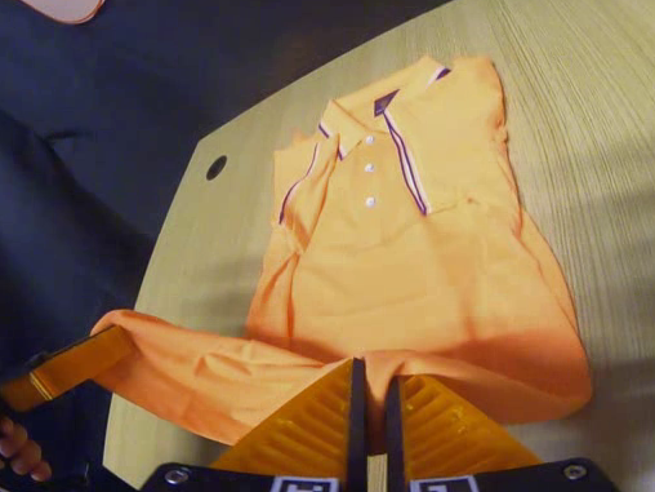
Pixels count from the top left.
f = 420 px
### What's the z-distance of the shirt at <415, 260> from the camera (cm)? No need to be exact.
Around 30 centimeters.

### Depth of point <477, 158> from the viewer (cm)? No need to be exact.
Around 30 centimeters.

### what's the real distance the shirt at <415, 260> to point <114, 431>
Give it in cm. No need to be exact.
Around 48 centimeters.

### Measure point <304, 105> to point <197, 300>, straight line. Give it in cm. No need to be exact.
Around 35 centimeters.

### Distance of point <347, 58> from the lens (cm)? No need to be exact.
Around 58 centimeters.

### does point <304, 105> sit further than 110 centimeters away from the lens
No.

### How far is point <114, 431> from me, looking through this camera (cm)? No need to be exact.
Around 46 centimeters.

### Who's farther from the camera here, point <239, 66> or point <653, 118>?
Point <239, 66>.

